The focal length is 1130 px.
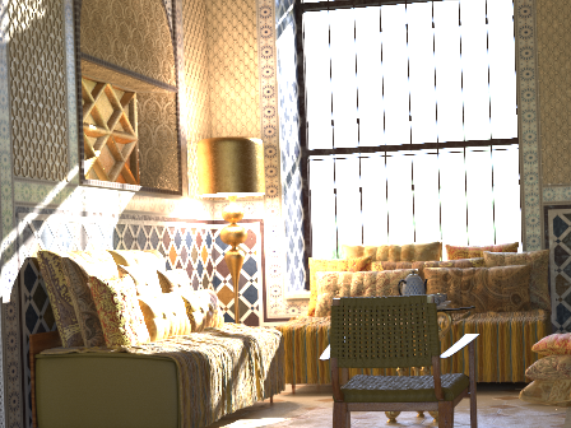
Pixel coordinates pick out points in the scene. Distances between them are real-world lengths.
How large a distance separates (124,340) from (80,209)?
165cm

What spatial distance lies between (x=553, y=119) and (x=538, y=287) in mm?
1958

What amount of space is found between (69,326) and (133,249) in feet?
6.88

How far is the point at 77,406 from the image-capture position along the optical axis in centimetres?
901

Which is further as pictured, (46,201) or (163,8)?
(163,8)

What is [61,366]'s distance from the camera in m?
9.06

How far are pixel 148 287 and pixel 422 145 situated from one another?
4.97 m

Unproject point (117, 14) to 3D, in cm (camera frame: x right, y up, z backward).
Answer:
(-162, 194, -1123)

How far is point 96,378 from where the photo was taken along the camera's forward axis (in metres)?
8.97

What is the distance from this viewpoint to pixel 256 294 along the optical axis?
44.2 feet

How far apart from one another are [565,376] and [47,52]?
17.8 feet

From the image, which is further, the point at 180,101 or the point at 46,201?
the point at 180,101

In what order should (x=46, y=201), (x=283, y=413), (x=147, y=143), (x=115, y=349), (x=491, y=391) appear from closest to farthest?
(x=115, y=349) < (x=46, y=201) < (x=283, y=413) < (x=491, y=391) < (x=147, y=143)

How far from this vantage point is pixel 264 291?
13443mm

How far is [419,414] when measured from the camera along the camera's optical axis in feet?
32.4

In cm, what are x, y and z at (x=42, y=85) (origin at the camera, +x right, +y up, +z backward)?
(-203, 107, -971)

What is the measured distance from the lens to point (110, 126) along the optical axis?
38.0ft

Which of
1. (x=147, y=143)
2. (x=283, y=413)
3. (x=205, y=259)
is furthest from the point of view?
(x=205, y=259)

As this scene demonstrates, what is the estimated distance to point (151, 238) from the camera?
38.6 feet

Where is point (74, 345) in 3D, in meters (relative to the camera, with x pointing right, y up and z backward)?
(-1.71, -1.08, -9.31)

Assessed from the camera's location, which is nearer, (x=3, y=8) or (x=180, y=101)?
(x=3, y=8)

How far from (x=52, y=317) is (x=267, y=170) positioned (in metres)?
4.43

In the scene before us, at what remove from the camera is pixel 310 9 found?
1444 cm
